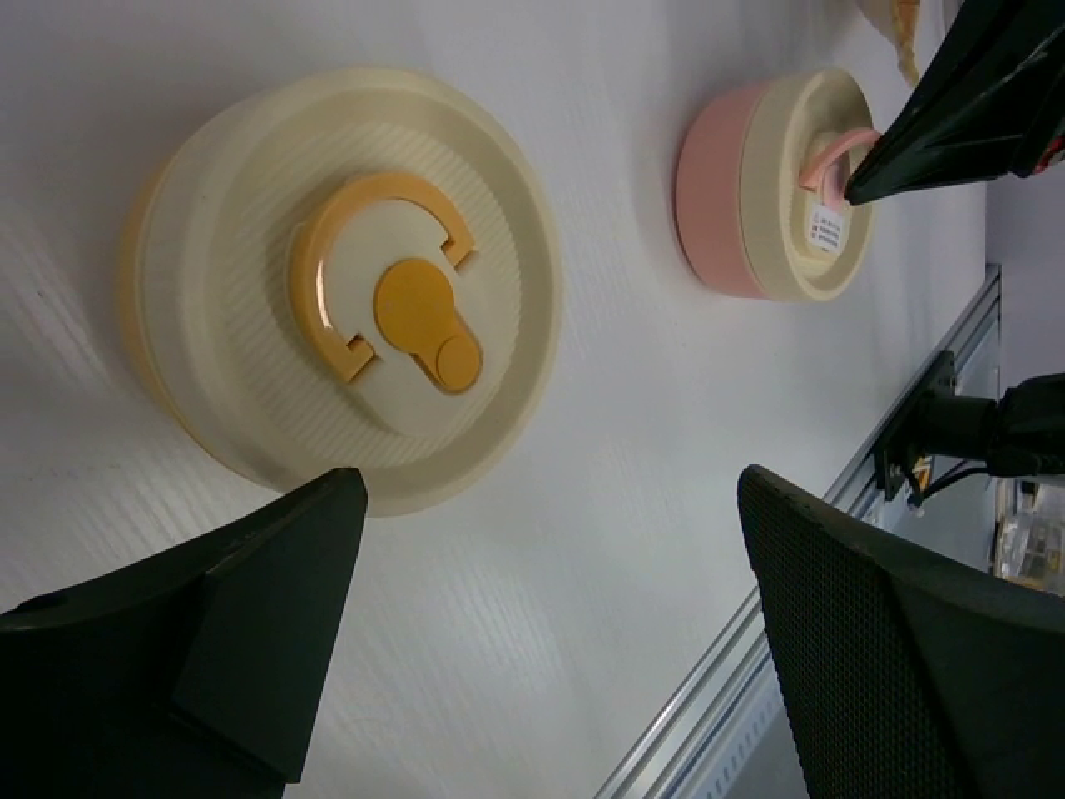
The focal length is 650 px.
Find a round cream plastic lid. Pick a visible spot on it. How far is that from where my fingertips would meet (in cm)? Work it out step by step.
Where the fingertips would meet: at (545, 484), depth ≈ 14.9 cm
Round cream plastic lid: at (350, 273), depth ≈ 15.6 cm
Ahead = object depth - fingertip depth = 15.6 - 14.9 = 0.7 cm
Right of the fingertips ≈ -4.7 cm
Down from the fingertips ≈ -5.0 cm
Distance = sqrt(ahead^2 + right^2 + down^2) = sqrt(0.7^2 + (-4.7)^2 + (-5.0)^2) = 6.9 cm
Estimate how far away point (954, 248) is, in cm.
69.1
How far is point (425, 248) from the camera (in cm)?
17.1
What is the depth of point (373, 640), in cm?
25.4
